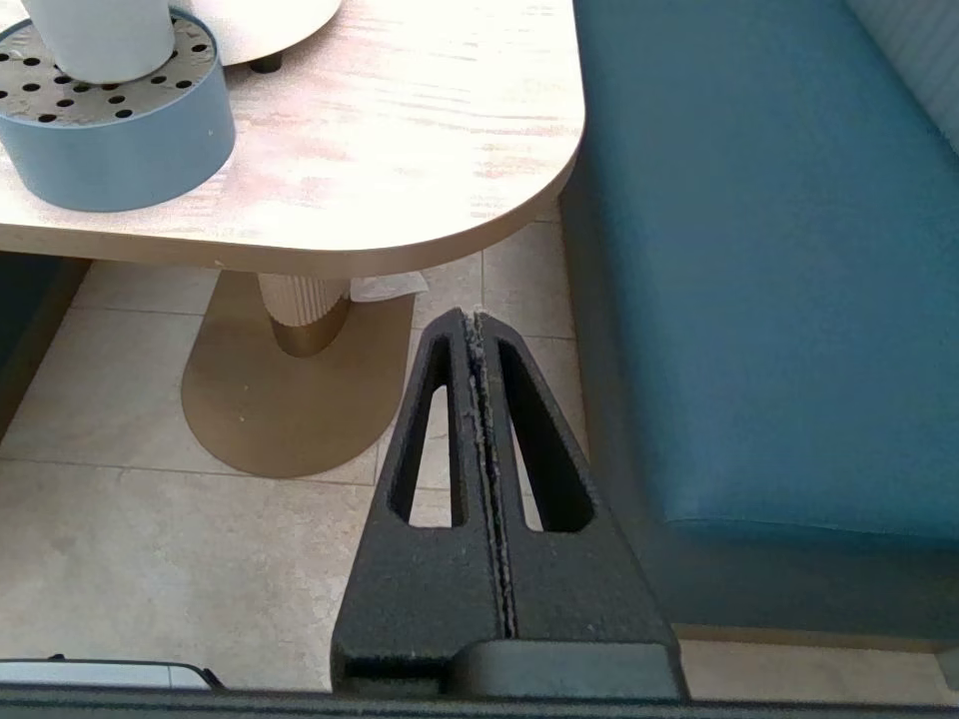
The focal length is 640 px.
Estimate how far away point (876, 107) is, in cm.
92.2
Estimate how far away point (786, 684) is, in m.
0.845
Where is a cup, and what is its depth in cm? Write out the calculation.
Location: (101, 41)
Endpoints: (44, 42), (175, 42)
Size in pixels = 175 − 44 = 131 px
Actual size ≈ 6.0 cm
Distance = focal length × actual size / size in pixels = 640 × 6.0 / 131 = 29.3 cm
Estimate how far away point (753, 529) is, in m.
0.572
